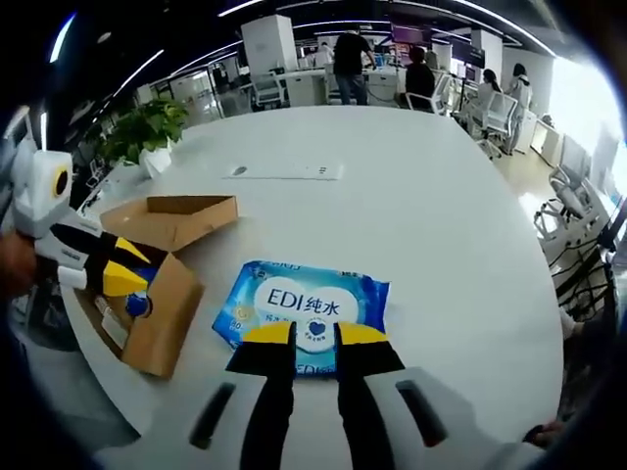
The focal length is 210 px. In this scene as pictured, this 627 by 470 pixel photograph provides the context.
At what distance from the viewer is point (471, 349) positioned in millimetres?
160

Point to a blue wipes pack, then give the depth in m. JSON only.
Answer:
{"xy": [306, 305], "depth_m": 0.201}

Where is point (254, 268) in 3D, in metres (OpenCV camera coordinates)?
(-0.071, 0.045, 0.238)

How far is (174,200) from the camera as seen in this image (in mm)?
369

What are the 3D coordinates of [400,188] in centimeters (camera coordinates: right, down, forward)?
(16.4, -8.1, 36.2)

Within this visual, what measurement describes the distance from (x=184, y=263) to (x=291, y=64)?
5.602 metres

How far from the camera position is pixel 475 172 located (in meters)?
0.380

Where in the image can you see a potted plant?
(147, 127)

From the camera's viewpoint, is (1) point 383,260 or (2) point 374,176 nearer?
(1) point 383,260

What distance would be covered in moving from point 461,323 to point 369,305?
5.12 inches

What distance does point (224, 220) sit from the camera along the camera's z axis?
0.306m

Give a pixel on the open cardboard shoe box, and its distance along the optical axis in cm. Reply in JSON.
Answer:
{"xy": [162, 294], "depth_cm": 18.5}

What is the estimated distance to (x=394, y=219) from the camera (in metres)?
0.312

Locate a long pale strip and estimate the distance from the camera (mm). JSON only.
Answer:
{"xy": [284, 171], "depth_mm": 449}

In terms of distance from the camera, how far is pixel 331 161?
45.5cm

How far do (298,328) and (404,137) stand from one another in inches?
22.56

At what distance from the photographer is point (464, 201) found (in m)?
0.320

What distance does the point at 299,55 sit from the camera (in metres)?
4.003

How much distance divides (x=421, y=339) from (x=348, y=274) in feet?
0.386

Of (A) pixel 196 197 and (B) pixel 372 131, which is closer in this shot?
(A) pixel 196 197

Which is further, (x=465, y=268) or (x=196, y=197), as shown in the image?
(x=196, y=197)

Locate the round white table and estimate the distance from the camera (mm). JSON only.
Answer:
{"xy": [441, 215], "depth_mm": 304}
